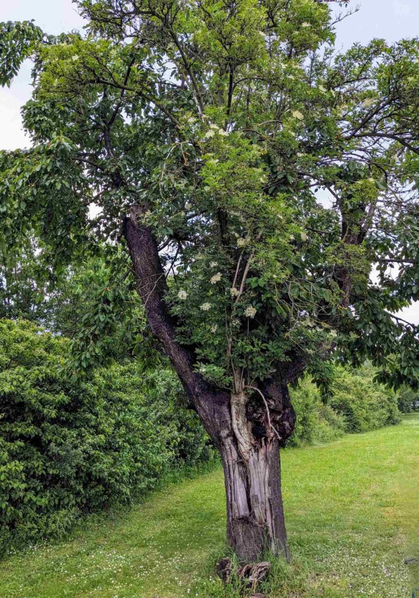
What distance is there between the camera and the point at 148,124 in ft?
21.8

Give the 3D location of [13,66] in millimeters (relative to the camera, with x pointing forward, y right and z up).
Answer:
(6852, -2962, 3524)

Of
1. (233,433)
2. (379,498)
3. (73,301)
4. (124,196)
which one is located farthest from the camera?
(73,301)

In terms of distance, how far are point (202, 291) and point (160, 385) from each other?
5581 millimetres

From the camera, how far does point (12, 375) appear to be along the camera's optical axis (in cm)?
625

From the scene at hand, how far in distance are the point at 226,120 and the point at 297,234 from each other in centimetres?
160

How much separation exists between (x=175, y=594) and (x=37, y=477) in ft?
9.72

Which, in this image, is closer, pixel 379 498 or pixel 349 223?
pixel 349 223

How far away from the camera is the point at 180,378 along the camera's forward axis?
5.65m

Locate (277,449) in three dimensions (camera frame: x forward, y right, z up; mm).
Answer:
(5246, 792, -1750)

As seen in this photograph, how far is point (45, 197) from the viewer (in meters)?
5.41

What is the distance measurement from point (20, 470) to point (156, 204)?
3.89 metres

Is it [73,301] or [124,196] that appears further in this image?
[73,301]

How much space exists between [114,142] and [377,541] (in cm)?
666

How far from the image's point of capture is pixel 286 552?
192 inches

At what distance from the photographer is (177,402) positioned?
7090mm

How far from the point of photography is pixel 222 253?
4824 millimetres

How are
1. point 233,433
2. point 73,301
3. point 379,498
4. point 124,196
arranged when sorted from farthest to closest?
1. point 73,301
2. point 379,498
3. point 124,196
4. point 233,433

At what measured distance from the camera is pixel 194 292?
4.97 m

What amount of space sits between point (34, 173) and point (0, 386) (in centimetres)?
284

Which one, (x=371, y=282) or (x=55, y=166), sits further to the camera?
(x=371, y=282)

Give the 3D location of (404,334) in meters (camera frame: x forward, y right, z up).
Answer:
(5.91, 2.54, -0.46)

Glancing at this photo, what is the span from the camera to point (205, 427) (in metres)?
5.40
